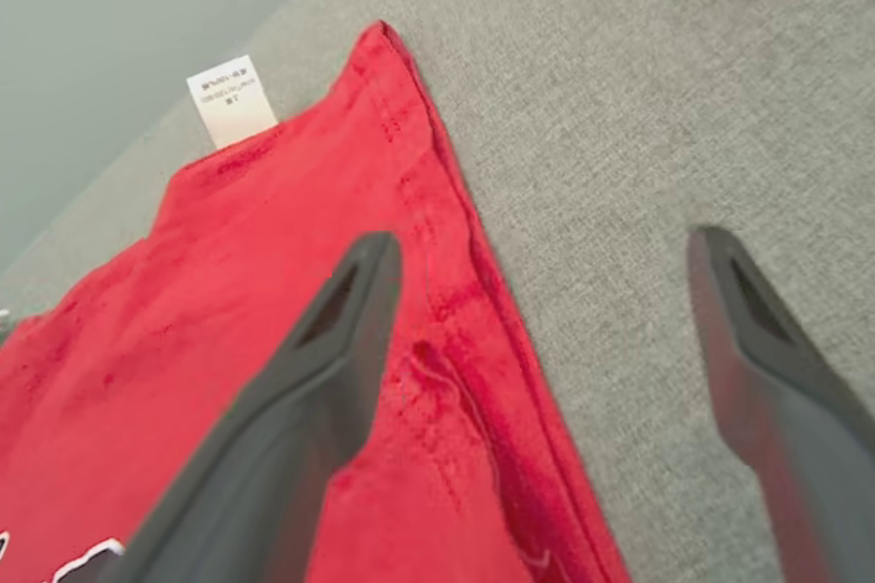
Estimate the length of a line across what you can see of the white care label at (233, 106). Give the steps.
Physical size ≈ 3.0 cm
Endpoints: (216, 67), (247, 137)
Size in pixels = √((247 − 216)² + (137 − 67)²) = 77 px
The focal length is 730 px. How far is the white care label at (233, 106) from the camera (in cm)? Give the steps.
Distance = focal length × physical size / size in pixels = 730 × 3.0 / 77 = 28.4 cm
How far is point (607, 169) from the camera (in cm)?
19.1
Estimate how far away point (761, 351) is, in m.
0.082
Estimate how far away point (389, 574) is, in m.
0.161
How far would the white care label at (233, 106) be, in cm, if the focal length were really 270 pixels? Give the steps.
Distance = focal length × physical size / size in pixels = 270 × 3.0 / 77 = 10.5 cm
